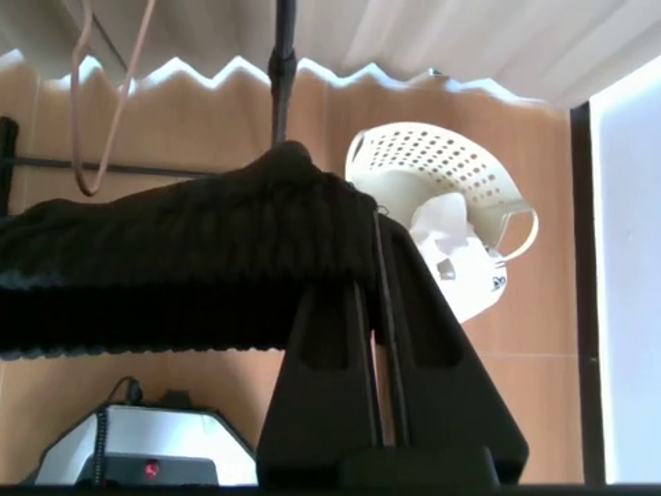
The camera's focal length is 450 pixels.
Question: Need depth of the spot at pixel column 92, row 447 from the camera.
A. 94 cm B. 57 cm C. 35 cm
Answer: A

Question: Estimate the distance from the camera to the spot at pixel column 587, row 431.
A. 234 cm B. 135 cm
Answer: B

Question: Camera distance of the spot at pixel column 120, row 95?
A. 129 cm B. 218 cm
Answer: A

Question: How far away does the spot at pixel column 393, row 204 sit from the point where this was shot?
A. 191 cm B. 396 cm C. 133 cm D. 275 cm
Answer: C

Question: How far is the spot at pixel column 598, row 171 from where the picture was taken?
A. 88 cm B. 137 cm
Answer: B

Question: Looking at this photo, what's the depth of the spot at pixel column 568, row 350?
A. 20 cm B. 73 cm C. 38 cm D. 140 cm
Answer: D

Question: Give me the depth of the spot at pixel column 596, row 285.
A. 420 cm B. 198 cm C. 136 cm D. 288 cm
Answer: C

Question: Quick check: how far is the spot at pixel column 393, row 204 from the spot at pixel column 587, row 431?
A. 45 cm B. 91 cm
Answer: B

